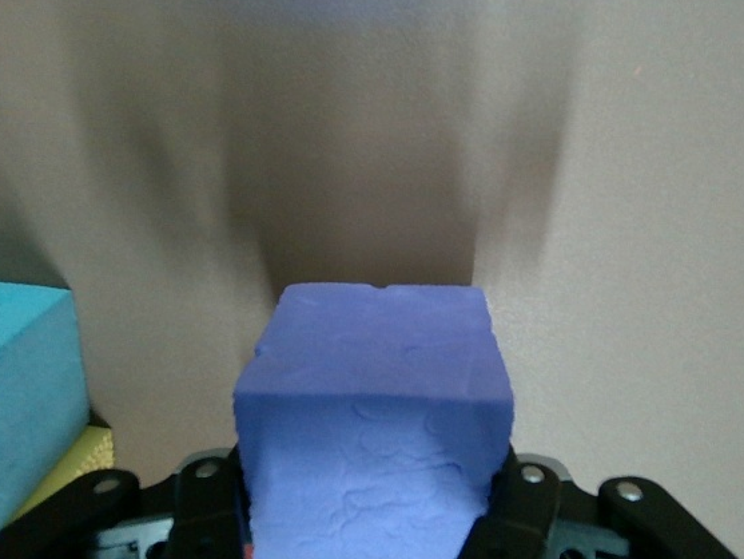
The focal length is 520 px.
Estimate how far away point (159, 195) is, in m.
0.164
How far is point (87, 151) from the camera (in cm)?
15.9
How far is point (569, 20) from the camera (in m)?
0.143
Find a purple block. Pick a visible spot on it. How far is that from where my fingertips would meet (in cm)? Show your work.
Where the fingertips would meet: at (381, 441), depth ≈ 16.4 cm
Purple block: at (376, 400), depth ≈ 10.9 cm
Forward = object depth − fingertip depth = 10.9 − 16.4 = -5.5 cm
Right of the fingertips ≈ 0.2 cm
Down from the fingertips ≈ -2.9 cm
Straight-line distance = √(forward² + right² + down²) = √((-5.5)² + 0.2² + (-2.9)²) = 6.2 cm
